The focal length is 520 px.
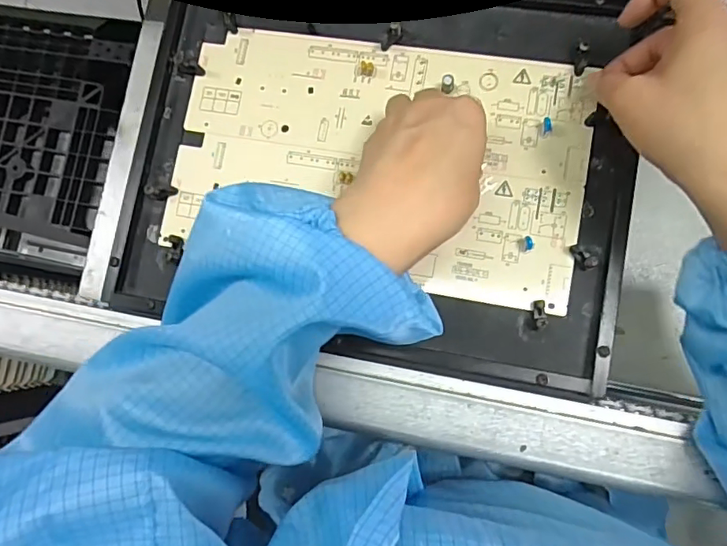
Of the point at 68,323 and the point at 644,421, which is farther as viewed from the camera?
the point at 68,323

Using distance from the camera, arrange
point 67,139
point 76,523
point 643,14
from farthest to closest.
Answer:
point 67,139, point 643,14, point 76,523

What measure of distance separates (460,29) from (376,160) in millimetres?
160

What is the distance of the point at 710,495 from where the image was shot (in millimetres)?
310

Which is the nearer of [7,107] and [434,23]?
[434,23]

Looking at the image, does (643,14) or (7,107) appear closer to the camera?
(643,14)

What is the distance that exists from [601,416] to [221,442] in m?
0.237

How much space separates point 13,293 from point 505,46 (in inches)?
15.95

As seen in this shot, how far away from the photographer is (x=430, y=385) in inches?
13.66

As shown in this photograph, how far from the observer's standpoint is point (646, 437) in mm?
324

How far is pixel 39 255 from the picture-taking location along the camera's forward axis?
3.283 ft

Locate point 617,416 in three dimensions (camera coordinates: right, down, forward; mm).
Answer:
(164, 92, 334)

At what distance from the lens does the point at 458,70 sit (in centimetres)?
36.6

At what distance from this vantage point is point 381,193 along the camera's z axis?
26.2 cm

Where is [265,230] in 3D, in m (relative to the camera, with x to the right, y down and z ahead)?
(-0.047, -0.020, 0.245)

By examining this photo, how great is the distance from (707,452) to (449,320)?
0.570 feet

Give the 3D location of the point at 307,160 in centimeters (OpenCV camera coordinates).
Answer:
(-4.0, -8.2, 37.6)

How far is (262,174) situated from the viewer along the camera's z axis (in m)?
0.377

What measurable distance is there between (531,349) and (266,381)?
0.193 m

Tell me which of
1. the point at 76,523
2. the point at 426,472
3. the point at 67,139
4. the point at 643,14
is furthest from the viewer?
the point at 67,139

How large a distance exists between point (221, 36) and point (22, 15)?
36.72 inches

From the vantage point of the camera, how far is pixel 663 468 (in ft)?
1.050

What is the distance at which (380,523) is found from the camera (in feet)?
0.692
